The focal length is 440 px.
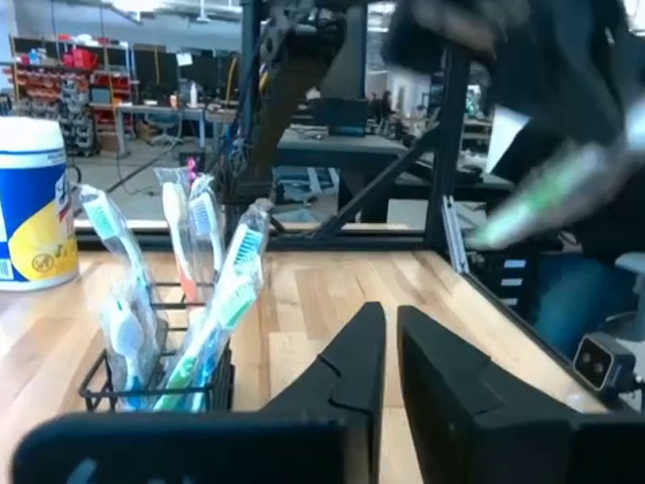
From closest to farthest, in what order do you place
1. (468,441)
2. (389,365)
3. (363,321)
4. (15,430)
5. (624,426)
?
1. (624,426)
2. (468,441)
3. (363,321)
4. (15,430)
5. (389,365)

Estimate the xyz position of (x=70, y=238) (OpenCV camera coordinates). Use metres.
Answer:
(-0.372, -0.005, 0.667)

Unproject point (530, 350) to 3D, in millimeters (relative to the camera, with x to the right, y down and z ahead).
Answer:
(266, 138, 537)

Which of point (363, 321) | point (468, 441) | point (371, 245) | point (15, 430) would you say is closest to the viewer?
point (468, 441)

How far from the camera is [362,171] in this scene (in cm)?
122.0

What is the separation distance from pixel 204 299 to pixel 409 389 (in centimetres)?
31.2

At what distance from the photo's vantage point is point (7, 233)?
601mm

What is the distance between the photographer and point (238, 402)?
430mm

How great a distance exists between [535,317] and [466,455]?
1.055 meters

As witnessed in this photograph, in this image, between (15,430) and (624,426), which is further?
(15,430)

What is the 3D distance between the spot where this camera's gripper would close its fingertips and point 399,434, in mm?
333

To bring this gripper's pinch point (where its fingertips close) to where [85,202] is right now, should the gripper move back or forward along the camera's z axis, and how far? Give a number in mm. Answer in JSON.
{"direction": "forward", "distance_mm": 215}

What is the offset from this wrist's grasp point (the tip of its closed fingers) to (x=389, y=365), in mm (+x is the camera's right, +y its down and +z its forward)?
(60, 122, 389)

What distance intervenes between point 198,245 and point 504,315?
1.546ft

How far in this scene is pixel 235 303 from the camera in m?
0.276

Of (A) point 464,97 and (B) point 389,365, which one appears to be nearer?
(B) point 389,365

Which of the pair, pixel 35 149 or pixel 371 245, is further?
pixel 371 245

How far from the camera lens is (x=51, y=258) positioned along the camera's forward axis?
0.640 metres

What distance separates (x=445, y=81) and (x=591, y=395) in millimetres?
536

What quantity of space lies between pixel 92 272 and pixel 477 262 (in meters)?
0.716

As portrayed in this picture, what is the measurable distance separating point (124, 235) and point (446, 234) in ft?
2.098

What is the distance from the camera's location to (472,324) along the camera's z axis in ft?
1.965

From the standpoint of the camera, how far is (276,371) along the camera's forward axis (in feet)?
1.574

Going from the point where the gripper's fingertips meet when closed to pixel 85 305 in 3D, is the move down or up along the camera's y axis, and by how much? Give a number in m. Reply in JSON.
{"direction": "down", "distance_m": 0.066}

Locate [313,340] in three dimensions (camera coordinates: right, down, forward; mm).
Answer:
(-10, 123, 544)

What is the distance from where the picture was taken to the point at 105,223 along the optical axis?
1.081 ft

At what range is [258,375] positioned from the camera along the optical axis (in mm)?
471
